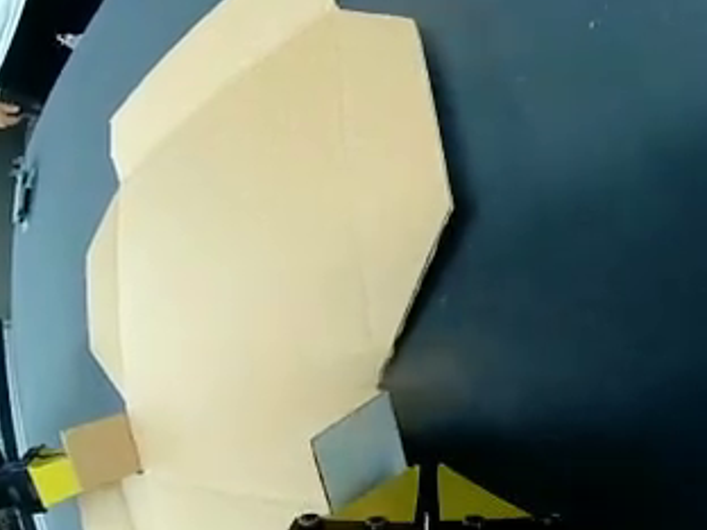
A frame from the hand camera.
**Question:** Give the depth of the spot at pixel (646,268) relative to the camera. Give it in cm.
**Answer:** 9.1

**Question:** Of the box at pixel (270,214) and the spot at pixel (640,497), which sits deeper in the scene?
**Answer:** box at pixel (270,214)

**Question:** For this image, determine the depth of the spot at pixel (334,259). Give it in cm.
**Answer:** 15.0

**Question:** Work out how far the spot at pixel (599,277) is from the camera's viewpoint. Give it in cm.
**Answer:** 9.8

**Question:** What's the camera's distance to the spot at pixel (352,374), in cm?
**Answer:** 14.2

